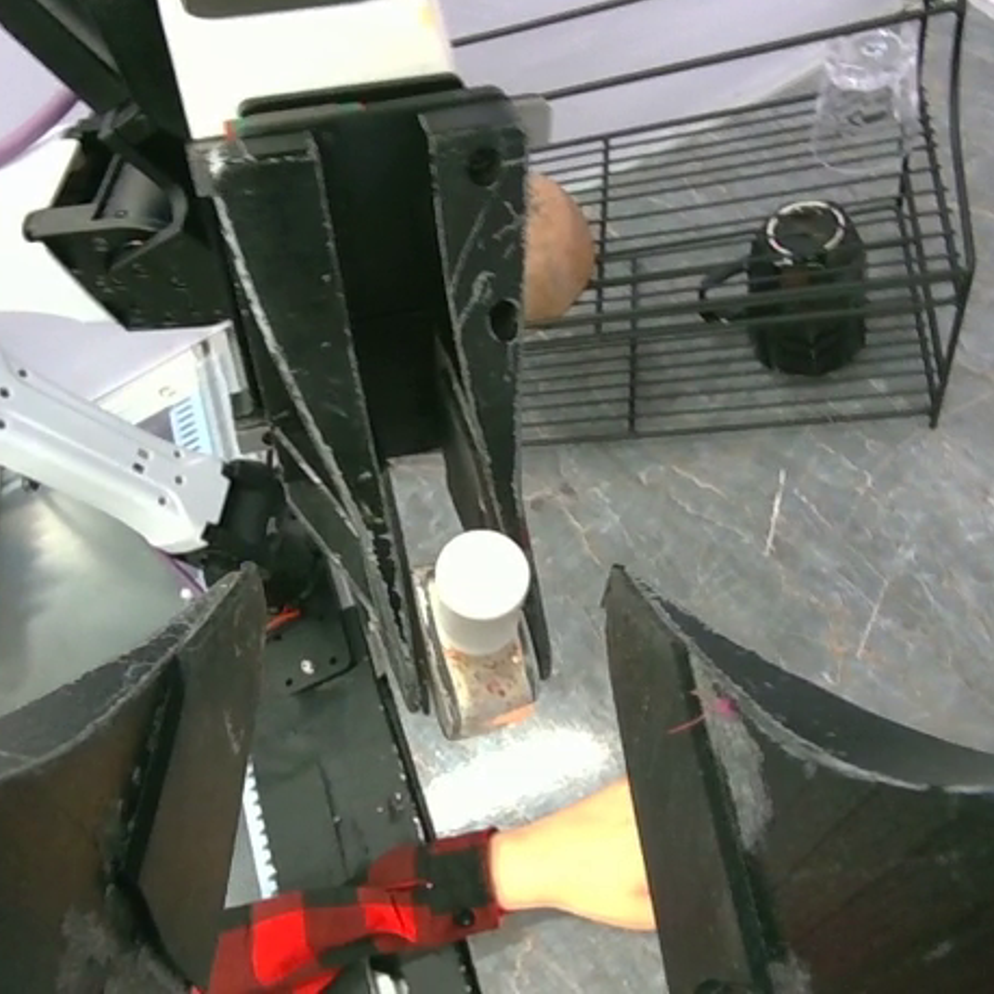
* **gripper lateral delta to the bottle:** right 0.3 in
